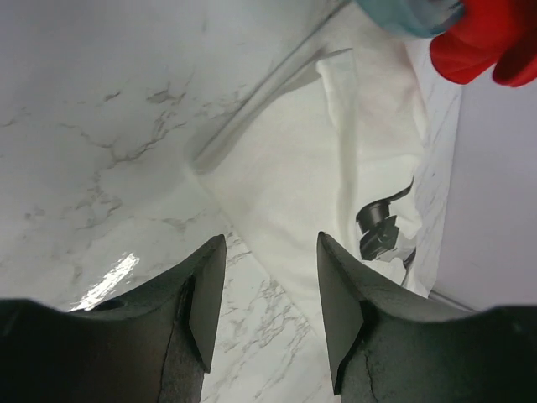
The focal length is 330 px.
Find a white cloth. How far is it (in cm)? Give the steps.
Pixel: (334, 147)
Edges: (258, 260), (415, 77)
Span in pixels = sqrt((415 - 258)**2 + (260 - 77)**2) = 241 px
True span ~ 19.5 cm
Depth = focal length * true span / span in pixels = 330 * 19.5 / 241 = 26.7 cm
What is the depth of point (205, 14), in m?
0.150
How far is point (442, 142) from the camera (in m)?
0.514
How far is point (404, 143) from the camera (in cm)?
28.5
